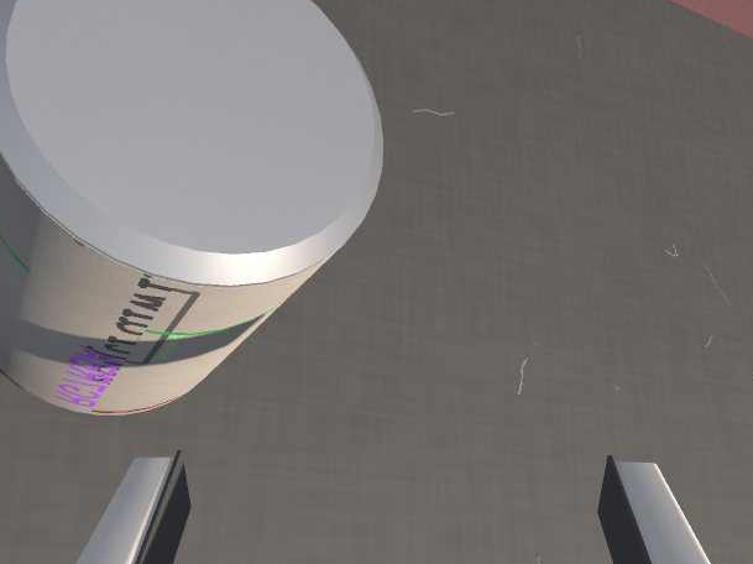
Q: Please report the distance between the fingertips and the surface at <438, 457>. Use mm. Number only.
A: 144
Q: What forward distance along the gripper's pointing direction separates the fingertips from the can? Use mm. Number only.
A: 29
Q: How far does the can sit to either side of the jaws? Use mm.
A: 40 left
